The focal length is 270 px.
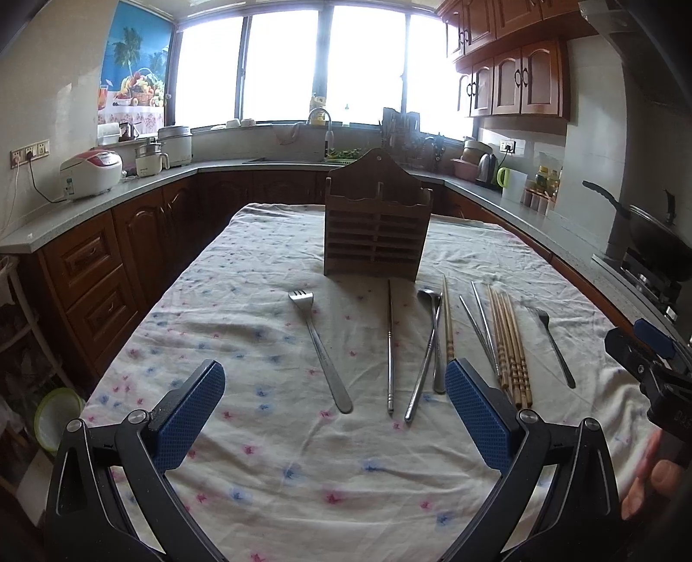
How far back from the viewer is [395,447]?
0.168 m

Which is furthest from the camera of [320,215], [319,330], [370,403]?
[320,215]

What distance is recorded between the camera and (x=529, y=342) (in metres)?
0.272

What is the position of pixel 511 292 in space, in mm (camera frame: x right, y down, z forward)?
(306, 14, 382)

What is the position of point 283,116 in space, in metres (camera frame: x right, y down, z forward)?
(-0.391, -1.328, 1.797)

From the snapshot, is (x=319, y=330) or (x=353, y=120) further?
(x=353, y=120)

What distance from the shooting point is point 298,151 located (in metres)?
1.733

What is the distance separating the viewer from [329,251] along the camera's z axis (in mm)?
372

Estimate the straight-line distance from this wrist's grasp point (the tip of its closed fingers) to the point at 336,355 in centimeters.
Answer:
12.6

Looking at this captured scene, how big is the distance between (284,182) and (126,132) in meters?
1.187

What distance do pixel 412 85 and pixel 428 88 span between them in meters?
0.134

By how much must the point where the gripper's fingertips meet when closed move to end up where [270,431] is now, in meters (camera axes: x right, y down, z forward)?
(-0.047, 0.075, 0.044)

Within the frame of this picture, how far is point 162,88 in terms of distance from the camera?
4.730 ft

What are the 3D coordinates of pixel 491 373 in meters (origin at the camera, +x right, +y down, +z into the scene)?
(0.165, 0.094, 0.232)

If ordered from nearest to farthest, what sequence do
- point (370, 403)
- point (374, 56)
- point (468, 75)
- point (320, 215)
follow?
point (370, 403) < point (320, 215) < point (468, 75) < point (374, 56)

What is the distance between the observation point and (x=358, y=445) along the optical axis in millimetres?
169

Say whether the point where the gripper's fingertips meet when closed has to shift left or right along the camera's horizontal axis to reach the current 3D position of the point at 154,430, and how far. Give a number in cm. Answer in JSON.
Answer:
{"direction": "left", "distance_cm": 5.1}

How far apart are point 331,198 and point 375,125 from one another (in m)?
1.729

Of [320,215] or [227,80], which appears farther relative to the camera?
[227,80]

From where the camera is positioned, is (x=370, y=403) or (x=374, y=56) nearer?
(x=370, y=403)

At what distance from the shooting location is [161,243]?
3.602ft

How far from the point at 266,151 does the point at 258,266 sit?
1686mm

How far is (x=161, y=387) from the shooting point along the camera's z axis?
0.191 metres

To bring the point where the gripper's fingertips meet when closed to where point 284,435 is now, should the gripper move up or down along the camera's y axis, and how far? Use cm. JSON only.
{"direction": "down", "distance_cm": 7.7}

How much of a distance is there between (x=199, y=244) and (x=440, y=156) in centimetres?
167.7

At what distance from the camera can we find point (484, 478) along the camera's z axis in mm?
135

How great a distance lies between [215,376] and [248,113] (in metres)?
2.301
